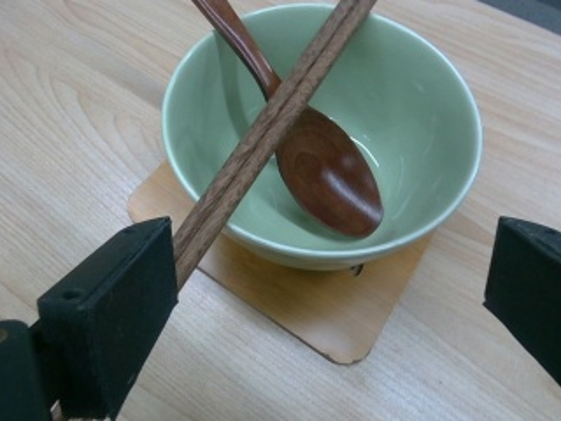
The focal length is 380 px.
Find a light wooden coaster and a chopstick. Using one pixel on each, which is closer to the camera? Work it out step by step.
Light wooden coaster: pixel (330, 306), depth ≈ 17.6 cm
Chopstick: pixel (205, 220), depth ≈ 11.8 cm
Compare the depths: 11.8 < 17.6
Answer: chopstick
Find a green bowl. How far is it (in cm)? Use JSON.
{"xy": [395, 93], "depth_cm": 18.3}
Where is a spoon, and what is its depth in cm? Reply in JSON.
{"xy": [321, 165], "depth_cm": 17.3}
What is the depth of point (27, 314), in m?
0.170
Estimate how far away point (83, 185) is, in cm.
20.1
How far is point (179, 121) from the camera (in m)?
0.148
